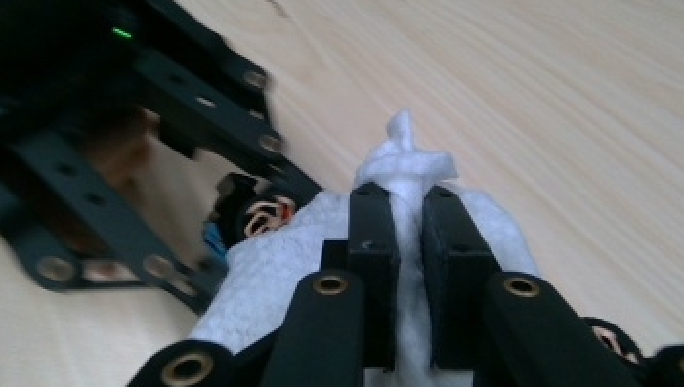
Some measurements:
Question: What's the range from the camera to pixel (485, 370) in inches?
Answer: Approximately 2.7 inches.

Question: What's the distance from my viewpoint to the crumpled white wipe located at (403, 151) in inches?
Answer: Approximately 4.4 inches.

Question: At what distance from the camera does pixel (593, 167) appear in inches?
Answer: Approximately 8.4 inches.

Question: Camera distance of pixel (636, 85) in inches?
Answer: Approximately 9.9 inches.

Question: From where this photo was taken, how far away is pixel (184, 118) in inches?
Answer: Approximately 5.5 inches.

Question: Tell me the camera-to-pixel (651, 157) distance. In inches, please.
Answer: Approximately 8.6 inches.

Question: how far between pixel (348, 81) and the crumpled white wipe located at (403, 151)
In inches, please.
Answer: Approximately 6.0 inches.

